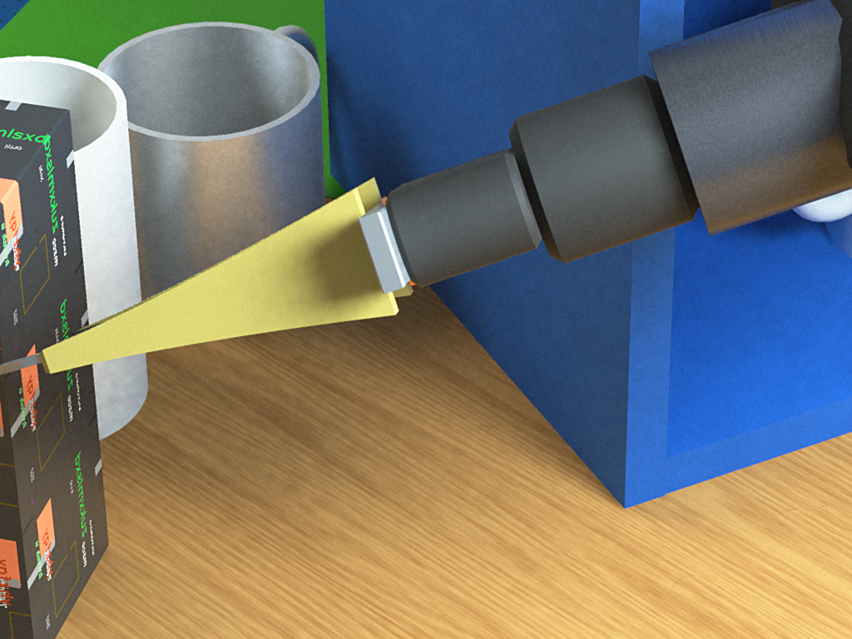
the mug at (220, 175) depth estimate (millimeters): 1090
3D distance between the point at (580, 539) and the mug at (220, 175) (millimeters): 177
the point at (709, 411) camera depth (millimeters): 1065
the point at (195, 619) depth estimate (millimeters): 1007
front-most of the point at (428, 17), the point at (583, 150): point at (583, 150)
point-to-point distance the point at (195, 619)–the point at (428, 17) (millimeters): 222
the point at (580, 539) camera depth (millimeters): 1036
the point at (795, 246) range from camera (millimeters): 1142
